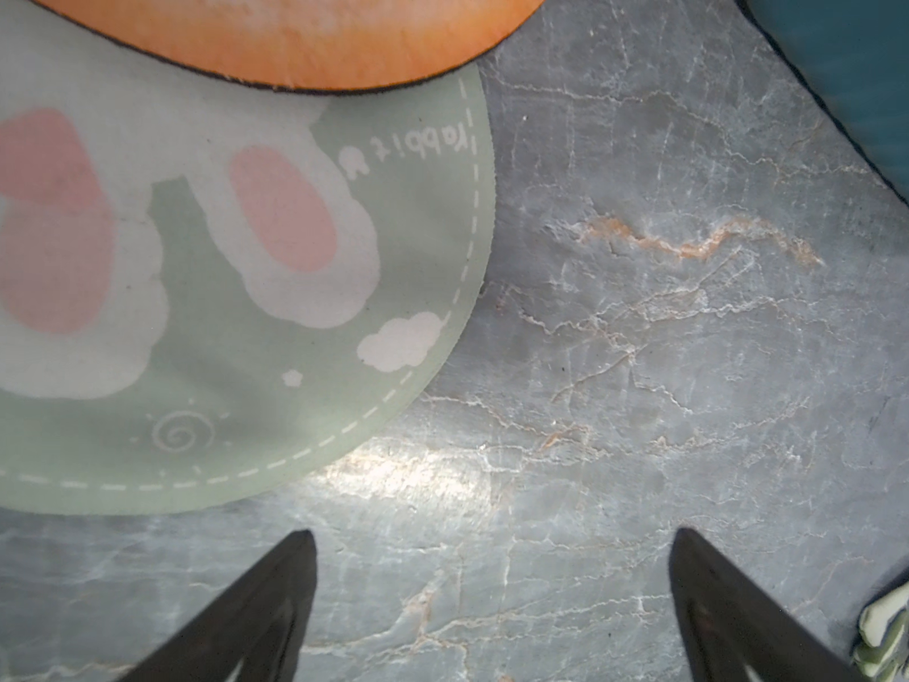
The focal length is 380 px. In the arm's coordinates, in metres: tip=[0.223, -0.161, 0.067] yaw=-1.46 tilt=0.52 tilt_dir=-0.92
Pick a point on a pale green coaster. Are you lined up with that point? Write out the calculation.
Pale green coaster: pixel (169, 391)
Spot straight below the gripper: (417, 452)
Gap right in the image ≈ -0.071 m
Gap up in the image ≈ 0.032 m
Image right, in the arm's axes = (cos(yaw), sin(yaw)) = (cos(-1.46), sin(-1.46)) = (0.111, -0.994)
Image up, in the arm's axes = (-sin(yaw), cos(yaw)) = (0.994, 0.111)
Move = gap right · image right + gap up · image up = -0.071 · (0.111, -0.994) + 0.032 · (0.994, 0.111) = (0.024, 0.074) m
Goal = tip + move = (0.223, -0.161) + (0.024, 0.074) = (0.247, -0.087) m
Distance to move = √(0.024² + 0.074²) = 0.078 m
Lined up (within 0.02 m)? 0.078 ≥ 0.02, so no
